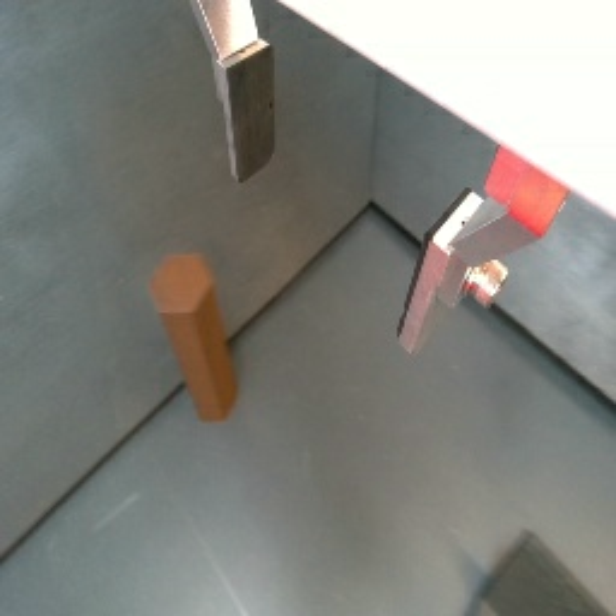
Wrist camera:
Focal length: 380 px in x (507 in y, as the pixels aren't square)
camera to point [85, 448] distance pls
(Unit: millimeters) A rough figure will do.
240 mm
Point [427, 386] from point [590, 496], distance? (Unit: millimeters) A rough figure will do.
114 mm
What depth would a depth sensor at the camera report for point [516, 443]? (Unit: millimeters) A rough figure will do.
261 mm
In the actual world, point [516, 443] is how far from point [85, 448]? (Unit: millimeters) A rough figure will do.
290 mm
